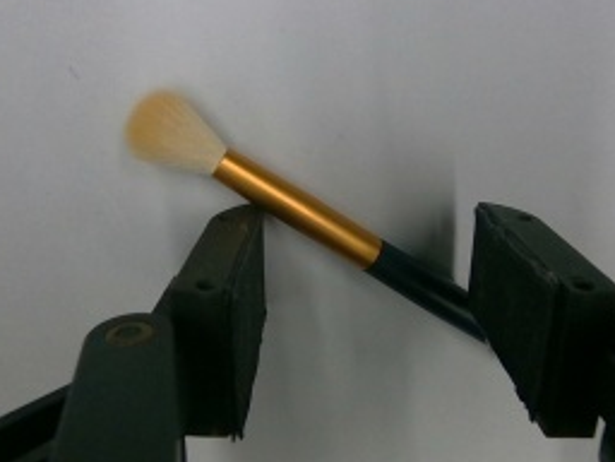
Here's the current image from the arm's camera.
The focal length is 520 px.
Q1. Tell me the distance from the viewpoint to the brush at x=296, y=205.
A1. Approx. 10 cm

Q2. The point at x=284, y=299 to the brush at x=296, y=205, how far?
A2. Approx. 2 cm

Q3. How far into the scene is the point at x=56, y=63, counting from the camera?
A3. Approx. 9 cm

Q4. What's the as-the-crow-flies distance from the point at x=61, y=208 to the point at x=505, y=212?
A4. Approx. 8 cm

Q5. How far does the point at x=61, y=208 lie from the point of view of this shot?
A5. Approx. 10 cm

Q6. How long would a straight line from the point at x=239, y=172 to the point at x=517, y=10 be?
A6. Approx. 6 cm

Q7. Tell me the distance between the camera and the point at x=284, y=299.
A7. Approx. 11 cm

